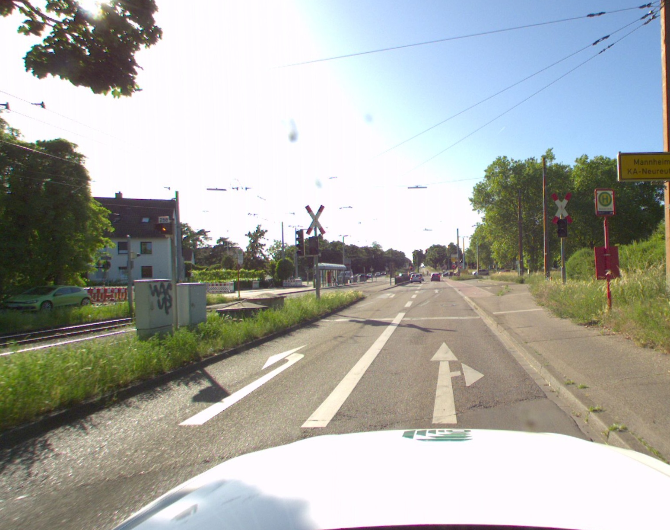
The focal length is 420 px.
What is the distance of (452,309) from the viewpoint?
1592cm

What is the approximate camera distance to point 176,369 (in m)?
7.17

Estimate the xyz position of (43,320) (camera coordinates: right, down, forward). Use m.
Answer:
(-9.40, 1.84, 16.75)

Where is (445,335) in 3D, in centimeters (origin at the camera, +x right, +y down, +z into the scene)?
(263, 164, 949)

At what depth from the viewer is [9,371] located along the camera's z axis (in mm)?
5580

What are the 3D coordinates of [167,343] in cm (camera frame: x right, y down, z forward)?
(-268, 132, 790)

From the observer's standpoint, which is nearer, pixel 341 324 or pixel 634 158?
pixel 634 158

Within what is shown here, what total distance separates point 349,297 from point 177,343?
14.2 meters

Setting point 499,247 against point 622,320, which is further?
point 499,247

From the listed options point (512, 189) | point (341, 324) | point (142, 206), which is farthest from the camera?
point (142, 206)

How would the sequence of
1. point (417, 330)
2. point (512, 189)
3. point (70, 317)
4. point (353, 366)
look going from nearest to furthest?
point (353, 366), point (417, 330), point (70, 317), point (512, 189)

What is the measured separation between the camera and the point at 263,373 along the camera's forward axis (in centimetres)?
674

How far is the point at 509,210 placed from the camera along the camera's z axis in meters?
56.1

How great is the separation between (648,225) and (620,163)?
56.9 m

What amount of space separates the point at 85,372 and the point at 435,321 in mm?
8536

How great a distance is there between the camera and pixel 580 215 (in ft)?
159

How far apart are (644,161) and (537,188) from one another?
45.5m

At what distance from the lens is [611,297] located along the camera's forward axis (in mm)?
8222

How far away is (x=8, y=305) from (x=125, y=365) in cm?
2360

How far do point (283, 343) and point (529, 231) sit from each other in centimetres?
4862

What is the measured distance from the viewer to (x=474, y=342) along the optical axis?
8.37 m

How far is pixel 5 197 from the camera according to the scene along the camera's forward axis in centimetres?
3075

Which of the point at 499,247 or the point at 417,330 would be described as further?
the point at 499,247
